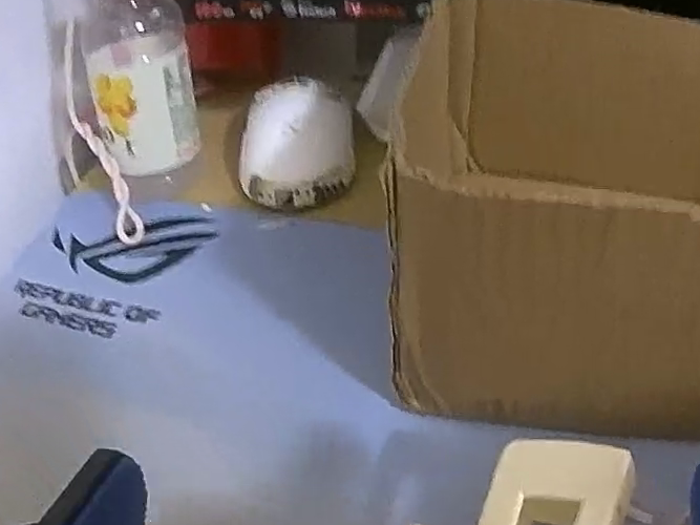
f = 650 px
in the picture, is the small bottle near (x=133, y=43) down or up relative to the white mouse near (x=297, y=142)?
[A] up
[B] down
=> [A]
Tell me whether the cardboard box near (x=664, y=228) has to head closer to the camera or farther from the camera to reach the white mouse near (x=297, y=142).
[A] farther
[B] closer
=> [A]
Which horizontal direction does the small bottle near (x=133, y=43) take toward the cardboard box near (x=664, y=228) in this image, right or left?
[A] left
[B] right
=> [B]
